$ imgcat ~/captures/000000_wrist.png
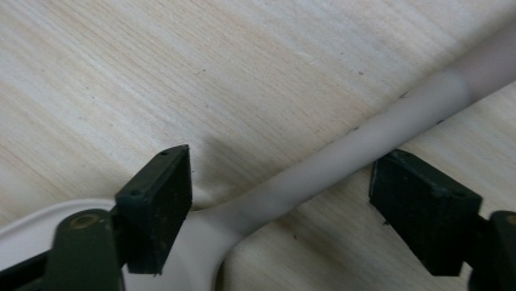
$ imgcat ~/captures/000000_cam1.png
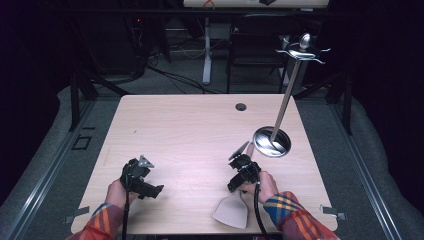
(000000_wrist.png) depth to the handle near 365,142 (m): 0.09
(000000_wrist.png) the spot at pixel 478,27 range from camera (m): 0.09
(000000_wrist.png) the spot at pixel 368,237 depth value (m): 0.12
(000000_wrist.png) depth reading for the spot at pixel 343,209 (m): 0.12
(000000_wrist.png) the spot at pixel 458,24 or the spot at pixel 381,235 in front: spot at pixel 458,24
